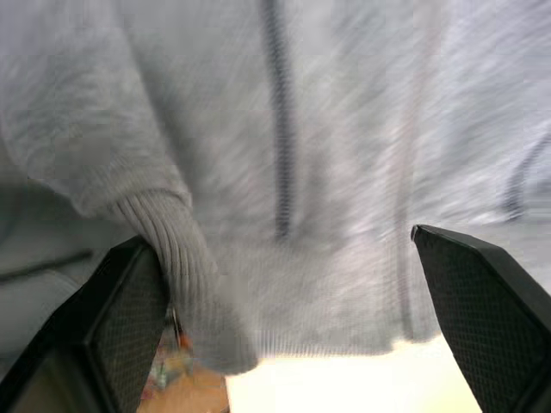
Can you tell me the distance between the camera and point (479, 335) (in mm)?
71

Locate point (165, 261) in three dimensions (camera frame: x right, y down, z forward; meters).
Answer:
(-0.024, 0.013, 0.078)

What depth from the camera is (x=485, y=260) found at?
0.230ft

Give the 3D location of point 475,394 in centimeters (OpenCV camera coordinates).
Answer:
(4.4, 4.0, 7.2)

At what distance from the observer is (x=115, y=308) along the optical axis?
63 millimetres

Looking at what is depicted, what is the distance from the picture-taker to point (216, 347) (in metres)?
0.088

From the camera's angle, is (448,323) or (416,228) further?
(416,228)

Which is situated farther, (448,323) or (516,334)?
(448,323)

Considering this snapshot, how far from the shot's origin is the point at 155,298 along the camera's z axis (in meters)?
0.077

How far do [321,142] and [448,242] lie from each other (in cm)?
4.7

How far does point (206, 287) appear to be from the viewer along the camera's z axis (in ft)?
0.271

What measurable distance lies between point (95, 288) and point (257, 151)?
0.204ft

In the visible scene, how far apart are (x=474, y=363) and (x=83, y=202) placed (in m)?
0.094

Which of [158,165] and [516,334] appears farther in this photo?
[158,165]

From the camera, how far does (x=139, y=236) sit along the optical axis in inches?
3.00

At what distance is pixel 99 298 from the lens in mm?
62

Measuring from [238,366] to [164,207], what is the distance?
5.0cm

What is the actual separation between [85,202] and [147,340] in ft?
0.112

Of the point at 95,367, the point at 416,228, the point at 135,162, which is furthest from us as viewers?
the point at 416,228

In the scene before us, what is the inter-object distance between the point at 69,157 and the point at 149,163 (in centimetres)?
1.8

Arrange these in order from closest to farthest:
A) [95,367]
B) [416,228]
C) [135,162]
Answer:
1. [95,367]
2. [135,162]
3. [416,228]

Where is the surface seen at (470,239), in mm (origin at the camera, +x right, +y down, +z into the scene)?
(48, 8, 81)

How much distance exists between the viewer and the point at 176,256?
0.257ft
